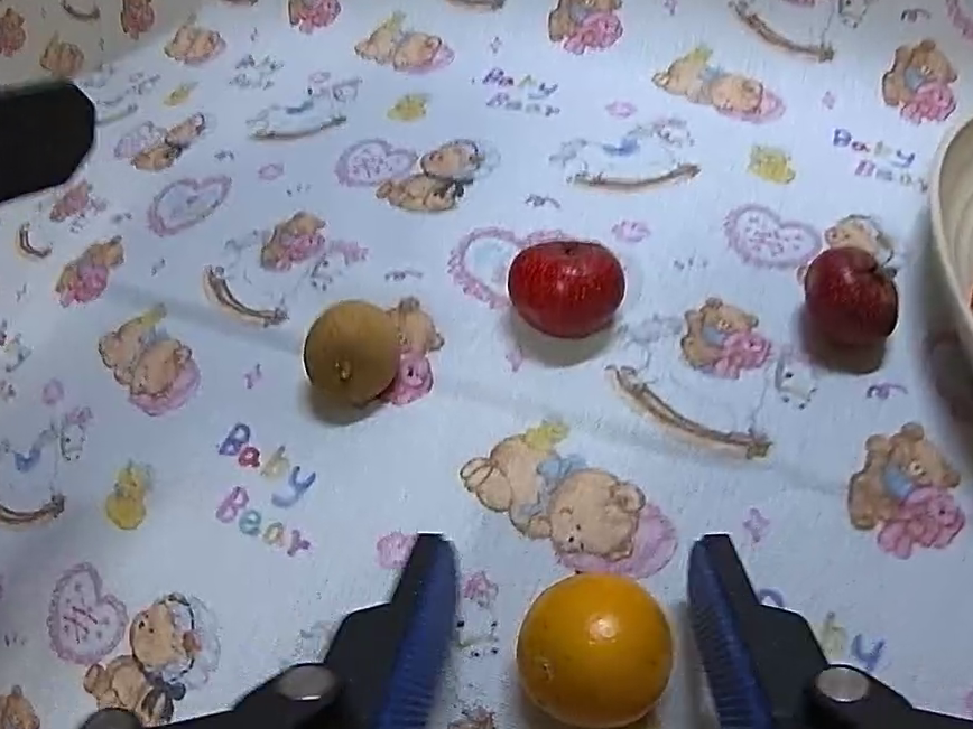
Input: Tapping the dark red fruit at column 851, row 293 on its left edge sends it which way, away from the centre or toward the centre of the image?
Output: Away from the centre
Input: Rotate this image 180 degrees: would the small yellow-orange fruit at column 595, row 648 then appear lower than the dark red fruit at column 851, row 293?
Output: No
Input: To shift a digital zoom from framing the dark red fruit at column 851, row 293 to framing the bright red fruit at column 565, row 288, which horizontal direction must the view pan in the image, left or right?
Output: Left
Input: After a vertical flip of this frame, where would the cream bowl at column 954, row 178 appear: right or left?
Output: Right
Input: Once the picture is given a quarter turn to the right, is the brown round fruit at column 350, row 348 positioned higher or lower than the bright red fruit at column 565, row 288?
Output: Higher
Input: Suppose someone stood far beyond both objects, looking straight back toward the camera. Which would be farther from them, the small yellow-orange fruit at column 595, row 648 or the bright red fruit at column 565, row 288?
Output: The small yellow-orange fruit
